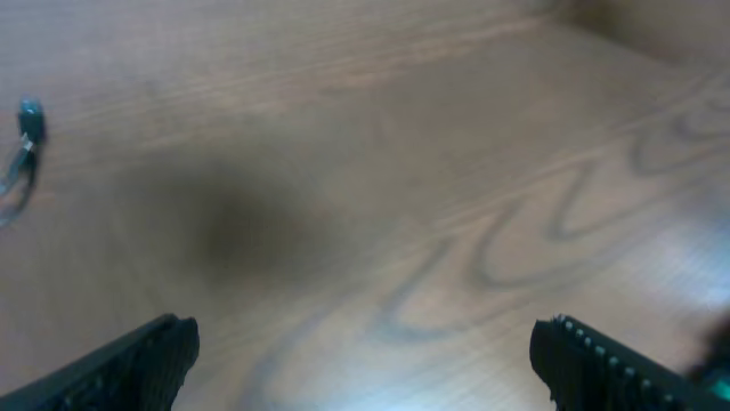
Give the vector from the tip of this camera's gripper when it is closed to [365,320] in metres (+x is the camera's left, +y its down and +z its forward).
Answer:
(0.001, 0.057, 0.201)

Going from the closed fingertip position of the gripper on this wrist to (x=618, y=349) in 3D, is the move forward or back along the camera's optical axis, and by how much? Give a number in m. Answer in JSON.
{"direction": "back", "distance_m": 0.021}

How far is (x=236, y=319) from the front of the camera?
0.28m

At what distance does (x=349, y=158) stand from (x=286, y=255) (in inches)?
4.24

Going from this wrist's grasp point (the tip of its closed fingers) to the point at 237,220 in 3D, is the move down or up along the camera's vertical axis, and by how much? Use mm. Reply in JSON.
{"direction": "up", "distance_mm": 22}

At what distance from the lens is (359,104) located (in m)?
0.37

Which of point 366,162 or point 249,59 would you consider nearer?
point 366,162

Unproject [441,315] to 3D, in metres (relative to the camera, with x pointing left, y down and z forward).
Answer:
(-0.061, 0.091, 0.307)

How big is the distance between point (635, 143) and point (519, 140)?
14.5cm

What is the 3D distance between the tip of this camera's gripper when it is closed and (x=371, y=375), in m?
0.21

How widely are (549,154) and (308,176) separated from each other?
0.25m

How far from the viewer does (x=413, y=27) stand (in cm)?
42.5

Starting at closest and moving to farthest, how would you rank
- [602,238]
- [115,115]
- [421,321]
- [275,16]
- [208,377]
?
1. [208,377]
2. [421,321]
3. [115,115]
4. [602,238]
5. [275,16]

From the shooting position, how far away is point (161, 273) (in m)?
0.28

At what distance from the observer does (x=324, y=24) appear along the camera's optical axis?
1.331 feet

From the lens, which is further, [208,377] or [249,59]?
[249,59]

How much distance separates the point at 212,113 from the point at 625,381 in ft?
1.17

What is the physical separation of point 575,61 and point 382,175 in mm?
298

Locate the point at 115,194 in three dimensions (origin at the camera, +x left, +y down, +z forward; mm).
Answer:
(207, -10, 302)

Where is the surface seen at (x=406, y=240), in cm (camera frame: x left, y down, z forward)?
(-3.4, 3.0, 32.7)

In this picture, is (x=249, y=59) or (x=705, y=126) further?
(x=705, y=126)

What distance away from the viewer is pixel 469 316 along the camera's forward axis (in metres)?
0.31

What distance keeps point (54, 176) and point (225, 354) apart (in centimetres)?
20.4

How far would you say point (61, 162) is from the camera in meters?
0.30

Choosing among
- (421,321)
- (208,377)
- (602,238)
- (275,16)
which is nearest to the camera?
(208,377)

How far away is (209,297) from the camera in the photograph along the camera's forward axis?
284mm

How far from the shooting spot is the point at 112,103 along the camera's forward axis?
13.07 inches
